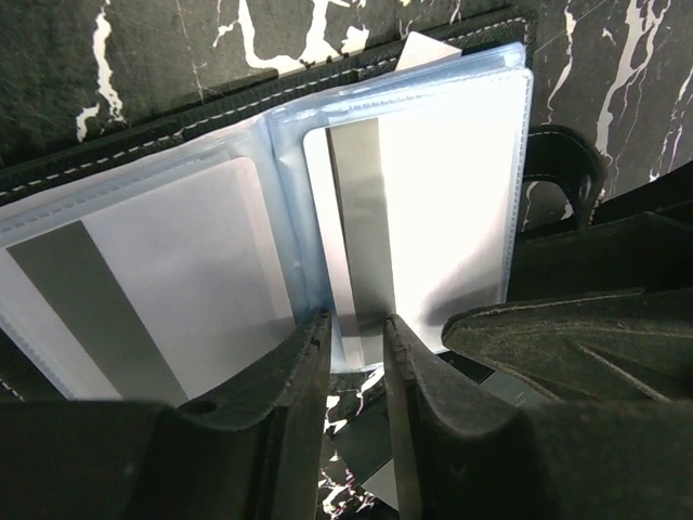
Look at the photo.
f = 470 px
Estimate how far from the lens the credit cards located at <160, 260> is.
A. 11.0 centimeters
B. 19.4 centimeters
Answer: A.
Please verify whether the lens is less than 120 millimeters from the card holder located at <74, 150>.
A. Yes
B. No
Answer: A.
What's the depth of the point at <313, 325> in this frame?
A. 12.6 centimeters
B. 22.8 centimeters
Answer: A.
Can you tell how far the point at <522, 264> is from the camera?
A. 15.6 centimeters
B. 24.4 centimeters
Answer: A.
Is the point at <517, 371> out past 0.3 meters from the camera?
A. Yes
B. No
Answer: B.
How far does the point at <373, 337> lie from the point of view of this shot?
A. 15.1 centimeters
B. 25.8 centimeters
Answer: A.
